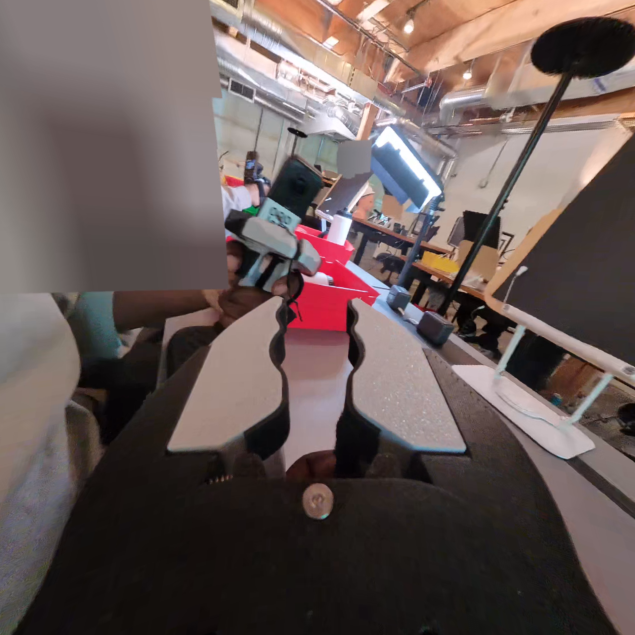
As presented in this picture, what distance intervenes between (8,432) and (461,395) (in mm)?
254

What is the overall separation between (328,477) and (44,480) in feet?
0.713

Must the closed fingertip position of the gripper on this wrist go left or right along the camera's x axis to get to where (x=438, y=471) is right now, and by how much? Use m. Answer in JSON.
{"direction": "right", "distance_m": 0.027}

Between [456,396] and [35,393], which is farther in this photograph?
[35,393]

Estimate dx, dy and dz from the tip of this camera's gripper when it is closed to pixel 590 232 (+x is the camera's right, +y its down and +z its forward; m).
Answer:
(0.482, -0.143, 0.326)

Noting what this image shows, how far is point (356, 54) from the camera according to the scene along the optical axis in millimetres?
4300

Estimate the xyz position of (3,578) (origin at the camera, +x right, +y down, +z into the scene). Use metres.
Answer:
(-0.179, 0.149, 0.152)

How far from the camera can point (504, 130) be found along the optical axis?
14.788 feet

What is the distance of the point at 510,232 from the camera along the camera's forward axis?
14.534 ft

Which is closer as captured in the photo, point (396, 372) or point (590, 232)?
point (396, 372)

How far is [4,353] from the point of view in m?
0.176

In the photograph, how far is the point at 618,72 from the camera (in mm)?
2325

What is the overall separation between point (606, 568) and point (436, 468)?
41.1 cm

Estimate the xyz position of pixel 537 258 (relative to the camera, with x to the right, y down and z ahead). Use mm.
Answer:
(431, -115, 521)

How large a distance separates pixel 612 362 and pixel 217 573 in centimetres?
56.6

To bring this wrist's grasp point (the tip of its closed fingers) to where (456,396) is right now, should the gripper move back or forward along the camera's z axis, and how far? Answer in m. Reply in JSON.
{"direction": "back", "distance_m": 0.068}

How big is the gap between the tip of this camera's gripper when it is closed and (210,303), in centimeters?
23.7

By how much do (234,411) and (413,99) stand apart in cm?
658.8

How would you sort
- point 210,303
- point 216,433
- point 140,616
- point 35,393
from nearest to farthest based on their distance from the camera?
point 140,616
point 216,433
point 35,393
point 210,303

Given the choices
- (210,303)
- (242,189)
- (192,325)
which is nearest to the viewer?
(210,303)

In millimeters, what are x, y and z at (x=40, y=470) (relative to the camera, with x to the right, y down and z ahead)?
(-194, 107, 187)

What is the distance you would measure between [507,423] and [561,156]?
5.456 metres

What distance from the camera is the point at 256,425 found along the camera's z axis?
0.221 feet

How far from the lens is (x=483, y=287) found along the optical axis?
2.029 m

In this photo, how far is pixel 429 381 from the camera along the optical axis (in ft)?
0.265

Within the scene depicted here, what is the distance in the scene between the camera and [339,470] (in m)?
0.266

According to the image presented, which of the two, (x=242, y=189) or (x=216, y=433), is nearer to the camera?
(x=216, y=433)
